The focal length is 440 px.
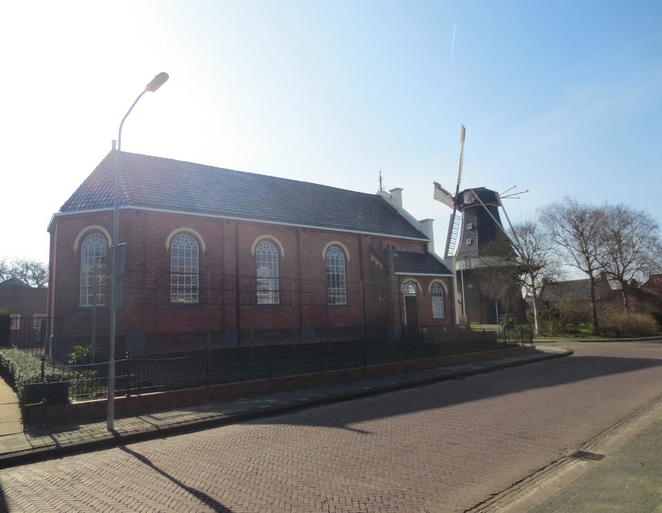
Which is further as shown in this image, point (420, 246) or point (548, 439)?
point (420, 246)

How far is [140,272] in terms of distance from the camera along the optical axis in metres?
20.0

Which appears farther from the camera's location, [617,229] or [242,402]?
[617,229]

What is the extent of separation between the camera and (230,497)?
6.07 m

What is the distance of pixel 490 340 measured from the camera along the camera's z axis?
25125 millimetres

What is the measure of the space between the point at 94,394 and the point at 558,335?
38864mm

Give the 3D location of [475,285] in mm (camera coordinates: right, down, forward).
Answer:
(16877, 3360, 51625)

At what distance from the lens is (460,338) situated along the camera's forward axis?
2517 cm

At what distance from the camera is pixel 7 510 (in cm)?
590

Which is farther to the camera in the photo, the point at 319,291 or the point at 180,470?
the point at 319,291

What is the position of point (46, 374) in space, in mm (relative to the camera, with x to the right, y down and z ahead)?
(-6860, 2849, 10672)

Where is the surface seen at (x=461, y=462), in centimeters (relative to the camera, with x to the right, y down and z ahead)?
(220, 347, 743)

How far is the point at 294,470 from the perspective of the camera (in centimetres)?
711

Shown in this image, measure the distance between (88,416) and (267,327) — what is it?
42.1 feet

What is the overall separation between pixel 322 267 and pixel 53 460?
736 inches

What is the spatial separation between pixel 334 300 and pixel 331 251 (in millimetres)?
3049

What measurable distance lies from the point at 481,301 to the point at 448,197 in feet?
42.7

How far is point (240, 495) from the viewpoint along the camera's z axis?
240 inches

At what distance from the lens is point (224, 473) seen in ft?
23.2

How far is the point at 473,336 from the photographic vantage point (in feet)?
83.4

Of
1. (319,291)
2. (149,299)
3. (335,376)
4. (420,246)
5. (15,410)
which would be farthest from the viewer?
(420,246)

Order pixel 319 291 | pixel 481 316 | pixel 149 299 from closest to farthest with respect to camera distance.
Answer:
1. pixel 149 299
2. pixel 319 291
3. pixel 481 316

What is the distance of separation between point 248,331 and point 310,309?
4224 millimetres
